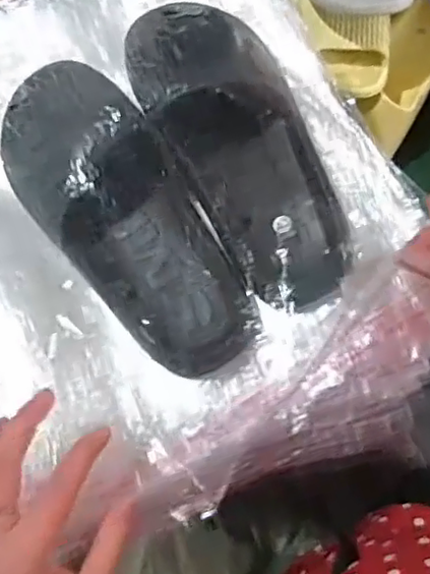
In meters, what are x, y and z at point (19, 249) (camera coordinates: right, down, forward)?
(-0.146, -0.031, 0.493)

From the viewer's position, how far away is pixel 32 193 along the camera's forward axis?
18.83 inches

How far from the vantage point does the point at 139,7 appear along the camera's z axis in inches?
21.41

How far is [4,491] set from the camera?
15.12 inches

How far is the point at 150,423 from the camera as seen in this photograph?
45.0 cm

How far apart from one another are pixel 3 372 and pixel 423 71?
2.016 ft

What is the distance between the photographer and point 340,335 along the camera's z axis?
0.451 metres

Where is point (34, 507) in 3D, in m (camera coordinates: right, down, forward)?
(-0.103, 0.125, 0.391)

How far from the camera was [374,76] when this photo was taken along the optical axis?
73.1cm

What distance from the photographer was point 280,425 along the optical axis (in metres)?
0.454

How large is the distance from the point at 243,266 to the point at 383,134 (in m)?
0.392

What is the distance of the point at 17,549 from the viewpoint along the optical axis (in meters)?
0.382

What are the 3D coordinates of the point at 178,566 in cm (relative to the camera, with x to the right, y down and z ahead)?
(-4.6, 38.4, 93.5)

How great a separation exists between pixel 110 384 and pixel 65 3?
1.089 feet

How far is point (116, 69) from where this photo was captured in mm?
535

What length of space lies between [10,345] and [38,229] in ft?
0.289
